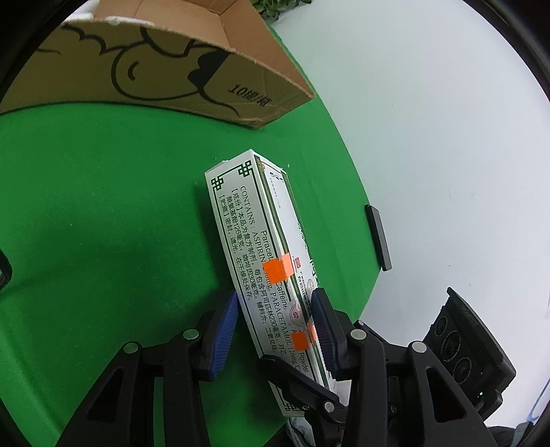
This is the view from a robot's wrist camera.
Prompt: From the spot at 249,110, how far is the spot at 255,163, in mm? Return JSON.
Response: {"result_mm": 91}

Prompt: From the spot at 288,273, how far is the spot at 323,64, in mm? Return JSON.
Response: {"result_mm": 1000}

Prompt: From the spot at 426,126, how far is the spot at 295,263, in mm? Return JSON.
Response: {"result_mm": 779}

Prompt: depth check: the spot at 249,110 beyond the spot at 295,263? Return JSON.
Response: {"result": true}

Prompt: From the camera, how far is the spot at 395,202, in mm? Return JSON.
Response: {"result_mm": 658}

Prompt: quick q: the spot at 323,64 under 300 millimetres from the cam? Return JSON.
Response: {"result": false}

